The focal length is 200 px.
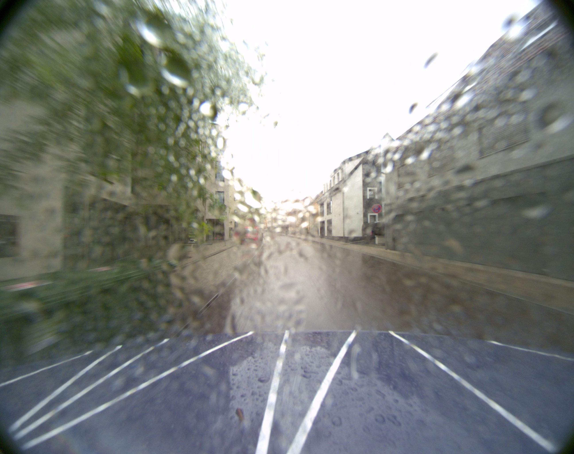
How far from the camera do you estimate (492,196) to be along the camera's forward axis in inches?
266

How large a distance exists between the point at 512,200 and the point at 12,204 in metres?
13.2

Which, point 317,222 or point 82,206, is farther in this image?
point 317,222

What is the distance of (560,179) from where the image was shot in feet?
16.9

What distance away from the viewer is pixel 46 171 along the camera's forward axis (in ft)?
8.65

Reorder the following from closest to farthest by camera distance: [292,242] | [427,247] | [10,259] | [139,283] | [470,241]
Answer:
[139,283], [10,259], [470,241], [427,247], [292,242]

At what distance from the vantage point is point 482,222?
284 inches

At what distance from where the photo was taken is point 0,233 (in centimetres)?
428

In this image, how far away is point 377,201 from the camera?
20953 mm

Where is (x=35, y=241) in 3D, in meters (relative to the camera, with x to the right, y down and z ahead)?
(-6.44, 0.31, 5.14)

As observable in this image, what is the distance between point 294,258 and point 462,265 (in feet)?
23.7

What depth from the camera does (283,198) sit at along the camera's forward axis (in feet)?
229

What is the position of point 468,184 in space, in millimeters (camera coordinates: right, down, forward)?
(6857, -1712, 7661)

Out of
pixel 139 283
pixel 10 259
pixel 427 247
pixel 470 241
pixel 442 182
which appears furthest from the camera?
pixel 427 247

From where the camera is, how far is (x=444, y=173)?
29.1 feet

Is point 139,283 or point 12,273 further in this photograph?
point 12,273

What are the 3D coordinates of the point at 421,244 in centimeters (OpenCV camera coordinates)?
(677, 76, 1024)

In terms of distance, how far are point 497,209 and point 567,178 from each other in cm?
182

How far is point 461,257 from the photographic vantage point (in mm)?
8026

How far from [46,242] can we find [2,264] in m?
1.27

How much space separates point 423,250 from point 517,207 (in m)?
4.35

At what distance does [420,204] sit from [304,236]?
2795 cm

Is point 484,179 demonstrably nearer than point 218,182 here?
Yes
